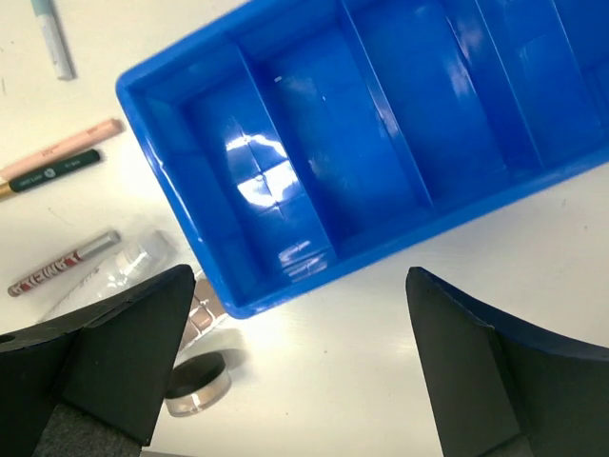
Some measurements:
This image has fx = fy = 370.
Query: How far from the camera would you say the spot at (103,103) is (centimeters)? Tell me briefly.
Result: I'd estimate 35.1 centimetres.
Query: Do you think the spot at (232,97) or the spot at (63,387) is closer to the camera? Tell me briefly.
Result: The spot at (63,387), I think.
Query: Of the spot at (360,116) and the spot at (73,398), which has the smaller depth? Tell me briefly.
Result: It's the spot at (73,398).
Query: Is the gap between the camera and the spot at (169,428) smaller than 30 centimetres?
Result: no
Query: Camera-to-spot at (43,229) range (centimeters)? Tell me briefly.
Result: The spot at (43,229) sits about 37.5 centimetres away.
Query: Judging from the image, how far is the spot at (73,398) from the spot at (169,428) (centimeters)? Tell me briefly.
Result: Close to 38.2 centimetres.
